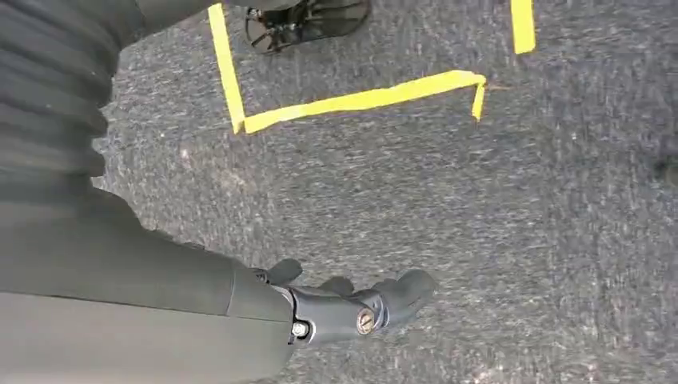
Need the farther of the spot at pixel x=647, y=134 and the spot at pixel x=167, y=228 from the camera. The spot at pixel x=167, y=228.
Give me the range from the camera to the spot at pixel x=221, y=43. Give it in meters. 0.789 m.
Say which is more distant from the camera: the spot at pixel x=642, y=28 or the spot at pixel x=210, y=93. The spot at pixel x=210, y=93.
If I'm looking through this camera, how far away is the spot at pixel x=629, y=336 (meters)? 0.674 m.
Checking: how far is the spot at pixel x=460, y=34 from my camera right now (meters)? 0.669 m.
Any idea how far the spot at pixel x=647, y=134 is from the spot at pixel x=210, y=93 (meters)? 0.890 m.
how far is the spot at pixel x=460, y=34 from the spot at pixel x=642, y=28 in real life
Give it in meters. 0.305 m.
